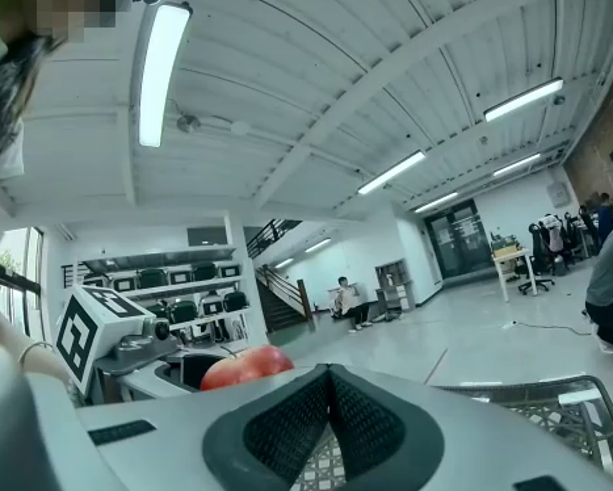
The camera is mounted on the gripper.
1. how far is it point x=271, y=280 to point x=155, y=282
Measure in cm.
450.4
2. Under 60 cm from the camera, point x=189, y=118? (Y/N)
N
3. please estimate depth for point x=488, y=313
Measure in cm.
217.4
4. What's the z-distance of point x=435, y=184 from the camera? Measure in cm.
452.4
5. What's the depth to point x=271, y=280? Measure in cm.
638.5
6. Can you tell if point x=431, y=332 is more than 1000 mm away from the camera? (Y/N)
Y
